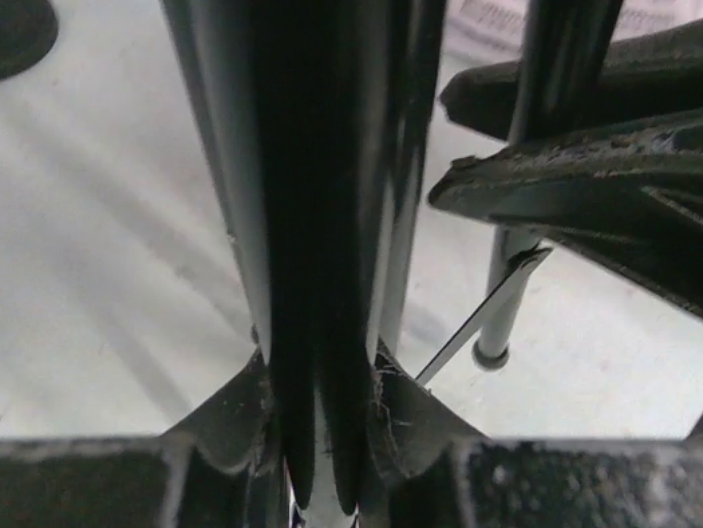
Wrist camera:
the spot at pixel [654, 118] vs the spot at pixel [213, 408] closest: the spot at pixel [213, 408]
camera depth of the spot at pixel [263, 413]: 80 millimetres
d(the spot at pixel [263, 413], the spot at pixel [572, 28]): 77 millimetres
